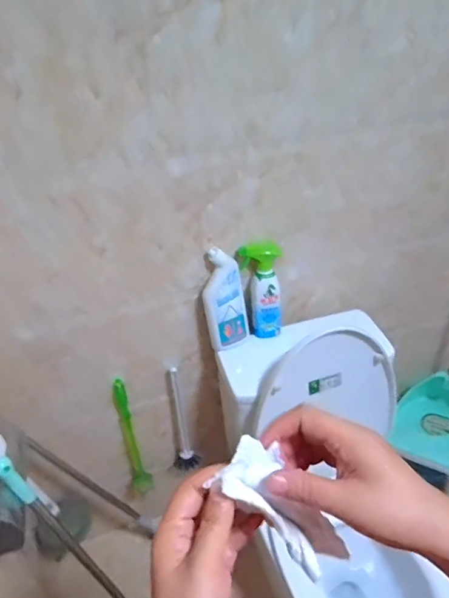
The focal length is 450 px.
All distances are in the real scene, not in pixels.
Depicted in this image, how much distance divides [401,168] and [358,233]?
157 millimetres

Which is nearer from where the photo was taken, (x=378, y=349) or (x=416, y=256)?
(x=378, y=349)

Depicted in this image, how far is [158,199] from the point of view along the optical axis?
822 millimetres

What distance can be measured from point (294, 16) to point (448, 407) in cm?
107.5

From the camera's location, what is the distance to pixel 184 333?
100.7 cm

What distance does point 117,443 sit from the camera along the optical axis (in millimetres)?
1112

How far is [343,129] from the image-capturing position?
85.0cm

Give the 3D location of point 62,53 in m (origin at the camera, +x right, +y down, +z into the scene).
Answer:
(-0.228, -0.346, 0.639)

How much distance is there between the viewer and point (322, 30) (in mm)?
725

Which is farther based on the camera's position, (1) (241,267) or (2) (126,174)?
(1) (241,267)

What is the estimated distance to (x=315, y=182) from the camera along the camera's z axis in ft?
2.919

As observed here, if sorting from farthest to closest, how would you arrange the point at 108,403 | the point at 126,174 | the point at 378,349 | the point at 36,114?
the point at 108,403, the point at 378,349, the point at 126,174, the point at 36,114

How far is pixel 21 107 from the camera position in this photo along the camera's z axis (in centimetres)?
66.3

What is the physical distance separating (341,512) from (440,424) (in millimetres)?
1117

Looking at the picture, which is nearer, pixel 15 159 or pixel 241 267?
pixel 15 159

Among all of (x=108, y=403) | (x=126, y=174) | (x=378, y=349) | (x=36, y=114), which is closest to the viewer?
(x=36, y=114)

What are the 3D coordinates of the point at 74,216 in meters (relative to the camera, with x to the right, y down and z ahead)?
(-0.258, -0.142, 0.782)

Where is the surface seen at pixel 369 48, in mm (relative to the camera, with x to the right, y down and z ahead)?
(245, -423, 765)

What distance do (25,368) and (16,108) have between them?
0.504 meters

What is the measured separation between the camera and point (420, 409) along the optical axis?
51.35 inches

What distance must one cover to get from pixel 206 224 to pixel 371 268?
0.443 meters

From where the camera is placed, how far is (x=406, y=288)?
1.144 meters

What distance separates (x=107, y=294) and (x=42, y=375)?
0.237m
